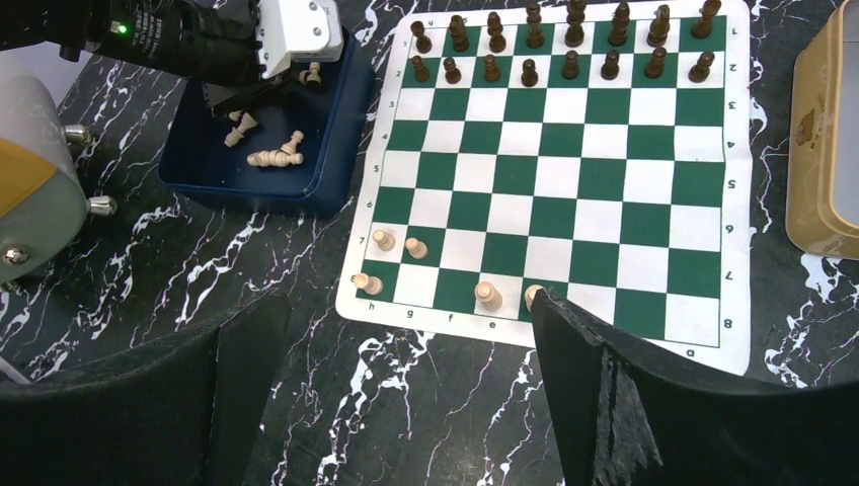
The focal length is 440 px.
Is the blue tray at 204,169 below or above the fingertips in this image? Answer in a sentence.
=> In the image, the blue tray at 204,169 is above the fingertips.
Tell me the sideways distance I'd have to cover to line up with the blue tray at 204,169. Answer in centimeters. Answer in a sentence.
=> Lining my fingers up with the blue tray at 204,169 takes a sideways move of 24 centimeters to the left.
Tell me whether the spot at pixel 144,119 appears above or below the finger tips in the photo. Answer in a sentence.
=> The spot at pixel 144,119 appears above the finger tips in the photo.
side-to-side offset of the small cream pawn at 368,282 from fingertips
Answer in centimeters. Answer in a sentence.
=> Measured sideways from the fingers, the position of the small cream pawn at 368,282 is 4 centimeters to the left.
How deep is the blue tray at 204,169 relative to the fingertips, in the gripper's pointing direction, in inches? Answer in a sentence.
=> Along where the gripper points, the separation between its tips and the blue tray at 204,169 is 12 inches.
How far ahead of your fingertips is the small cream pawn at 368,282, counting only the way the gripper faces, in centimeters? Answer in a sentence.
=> The gripper's remaining advance to be level with the small cream pawn at 368,282 is 14 centimeters.
